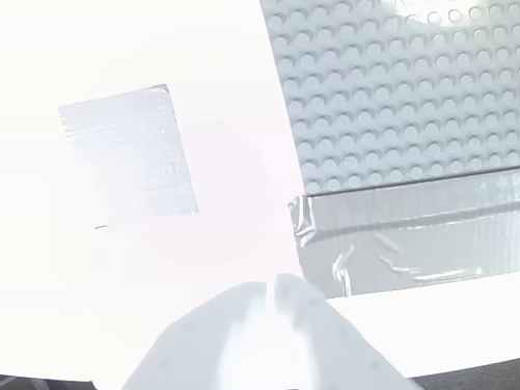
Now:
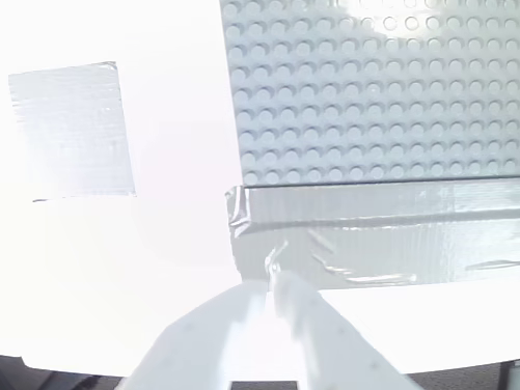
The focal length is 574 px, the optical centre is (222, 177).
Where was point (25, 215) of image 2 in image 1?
[88, 243]
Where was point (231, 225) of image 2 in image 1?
[297, 235]
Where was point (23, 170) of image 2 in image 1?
[82, 199]
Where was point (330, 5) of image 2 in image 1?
[373, 7]
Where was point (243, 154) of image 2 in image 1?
[303, 163]
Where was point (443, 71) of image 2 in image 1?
[491, 60]
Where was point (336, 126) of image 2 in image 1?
[392, 126]
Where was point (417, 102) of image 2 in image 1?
[469, 94]
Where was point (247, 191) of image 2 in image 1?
[310, 200]
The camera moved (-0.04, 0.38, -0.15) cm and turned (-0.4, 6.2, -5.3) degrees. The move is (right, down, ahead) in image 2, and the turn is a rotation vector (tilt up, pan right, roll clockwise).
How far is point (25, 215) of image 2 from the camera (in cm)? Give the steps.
Match in image 1: (88, 243)
Lens distortion: too large to triangulate
Depth by eye ≈ 24.5 cm
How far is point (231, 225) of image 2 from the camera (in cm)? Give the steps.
Match in image 1: (297, 235)
Lens distortion: small
With the camera's turn undone = (297, 235) rotated by (0.4, -6.2, 5.3) degrees = (229, 234)
Shift in y = 234 - 225 = 9 px, too small to triangulate
Depth by eye ≈ 23.0 cm
